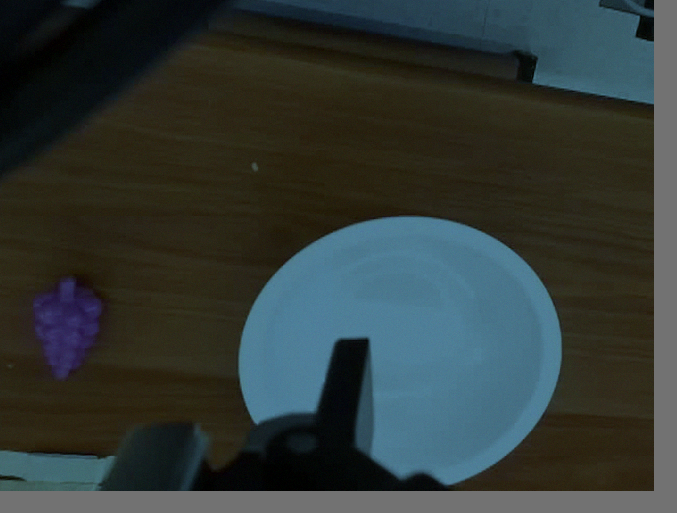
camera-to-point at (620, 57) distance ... 118.2 centimeters
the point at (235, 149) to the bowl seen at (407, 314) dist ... 16.2 centimeters
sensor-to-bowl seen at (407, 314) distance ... 53.5 centimeters
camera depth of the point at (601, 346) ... 54.9 centimeters
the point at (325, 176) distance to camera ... 50.6 centimeters
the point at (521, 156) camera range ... 49.5 centimeters
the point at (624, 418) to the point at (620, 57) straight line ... 79.0 centimeters
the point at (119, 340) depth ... 55.8 centimeters
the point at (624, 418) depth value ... 57.3 centimeters
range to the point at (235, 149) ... 50.2 centimeters
